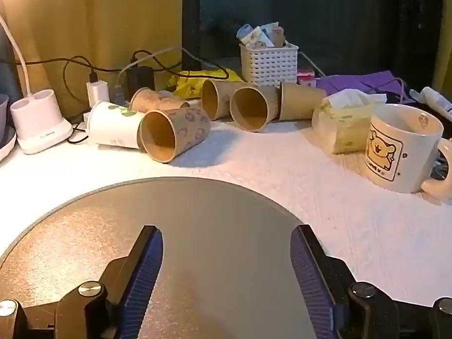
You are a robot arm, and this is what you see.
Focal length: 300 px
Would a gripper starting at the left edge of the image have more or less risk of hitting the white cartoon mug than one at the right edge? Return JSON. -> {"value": "less"}
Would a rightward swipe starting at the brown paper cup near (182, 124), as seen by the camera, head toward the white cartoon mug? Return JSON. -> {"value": "yes"}
